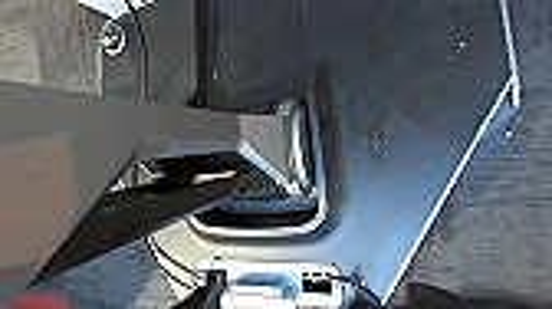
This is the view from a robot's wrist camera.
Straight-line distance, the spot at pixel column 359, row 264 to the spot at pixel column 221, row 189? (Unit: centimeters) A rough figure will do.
~24 cm.

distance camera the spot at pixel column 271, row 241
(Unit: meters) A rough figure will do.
~0.41 m.

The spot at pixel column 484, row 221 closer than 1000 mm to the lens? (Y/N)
Y.

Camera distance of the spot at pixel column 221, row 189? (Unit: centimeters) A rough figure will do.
~23 cm.

